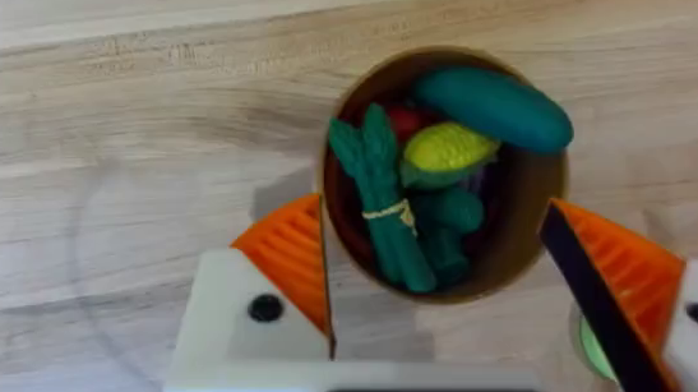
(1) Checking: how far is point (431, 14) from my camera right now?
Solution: 0.353 m
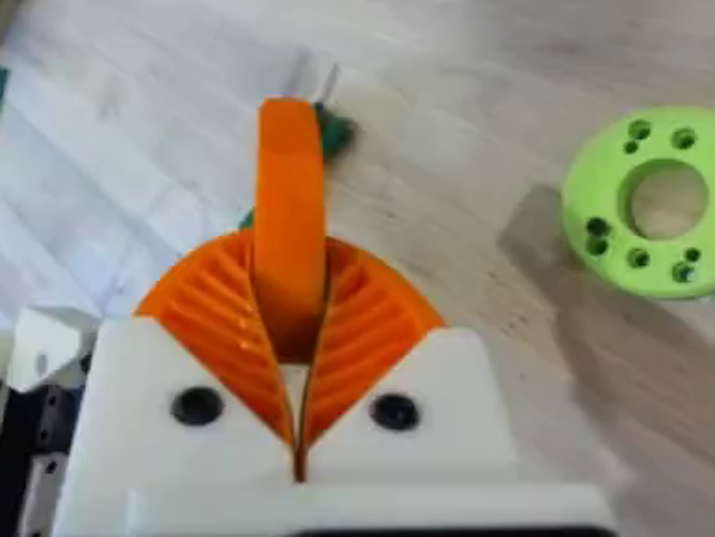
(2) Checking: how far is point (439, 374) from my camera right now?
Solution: 0.153 m
